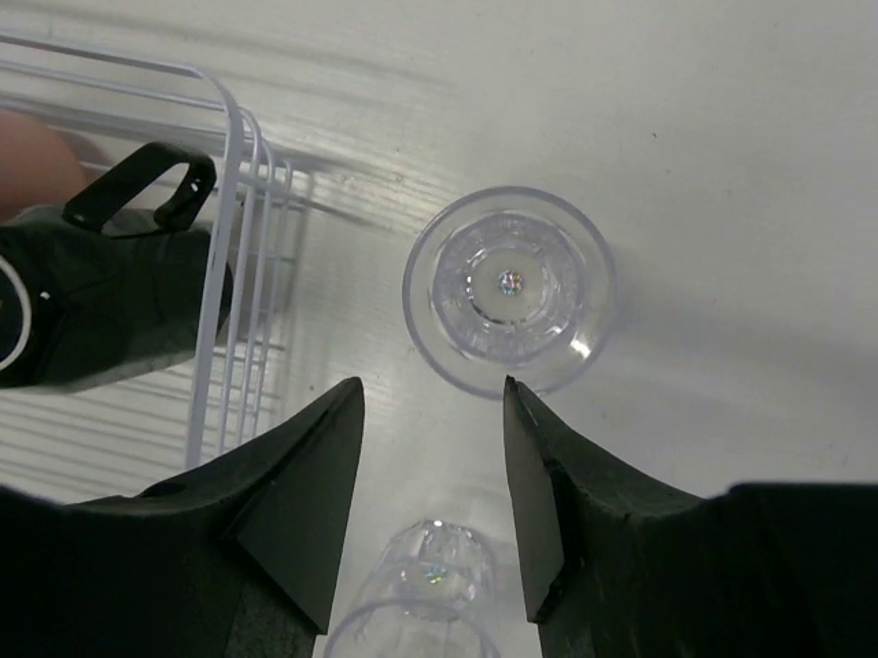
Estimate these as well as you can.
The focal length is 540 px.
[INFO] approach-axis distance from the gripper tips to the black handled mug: 5.9 cm
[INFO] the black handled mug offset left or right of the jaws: Left: 12.5 cm
